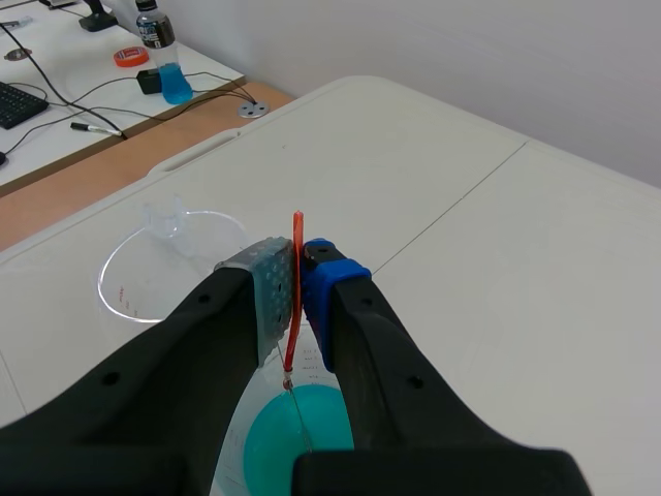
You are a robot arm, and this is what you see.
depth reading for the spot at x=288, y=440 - 23.8 cm
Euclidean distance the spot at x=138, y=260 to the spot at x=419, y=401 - 36.4 cm
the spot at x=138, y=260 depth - 36.9 cm
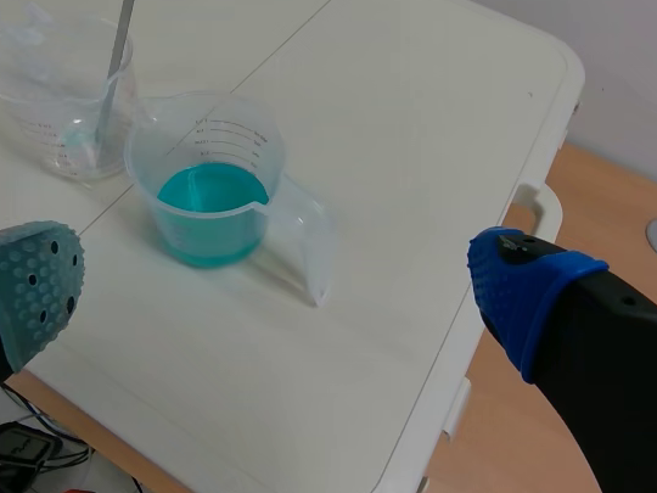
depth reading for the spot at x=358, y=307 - 34.4 cm
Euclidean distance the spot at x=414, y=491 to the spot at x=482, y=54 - 42.7 cm
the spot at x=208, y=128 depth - 31.8 cm
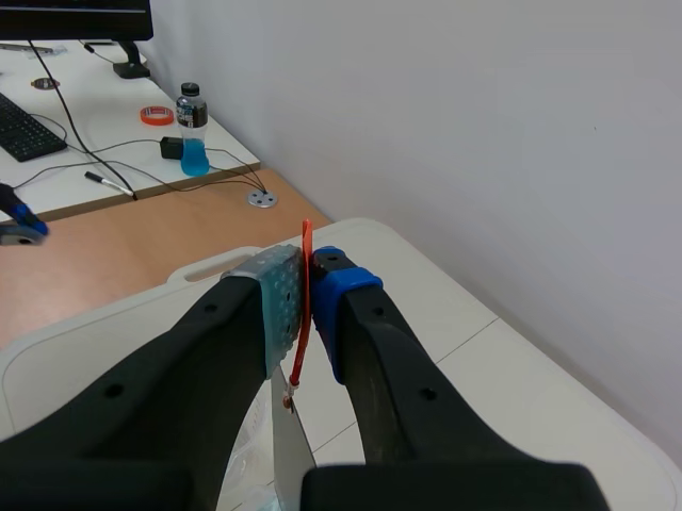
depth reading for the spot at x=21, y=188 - 90.0 cm
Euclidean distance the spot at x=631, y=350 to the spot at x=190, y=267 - 63.5 cm
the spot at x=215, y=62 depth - 118.7 cm
